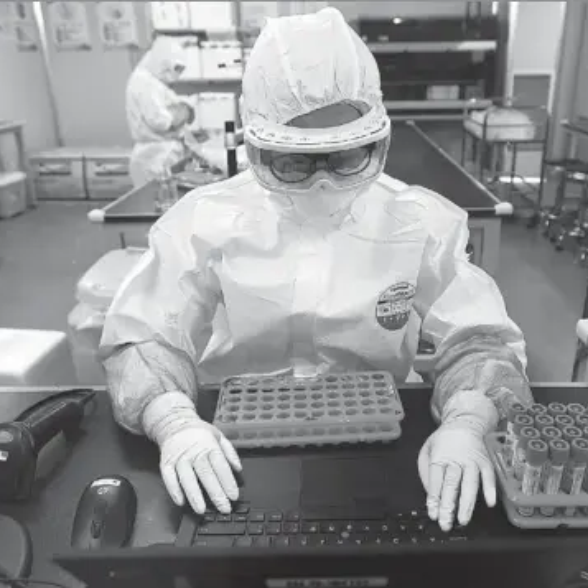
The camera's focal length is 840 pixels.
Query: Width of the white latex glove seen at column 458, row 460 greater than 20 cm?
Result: no
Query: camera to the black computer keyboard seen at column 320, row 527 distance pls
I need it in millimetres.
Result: 869
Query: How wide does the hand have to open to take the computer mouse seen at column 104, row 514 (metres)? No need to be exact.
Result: 0.06
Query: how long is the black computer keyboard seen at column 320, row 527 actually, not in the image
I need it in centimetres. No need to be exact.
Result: 28
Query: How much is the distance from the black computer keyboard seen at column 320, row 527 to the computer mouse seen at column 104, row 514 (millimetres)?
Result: 229
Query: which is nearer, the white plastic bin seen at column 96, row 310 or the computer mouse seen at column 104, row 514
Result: computer mouse
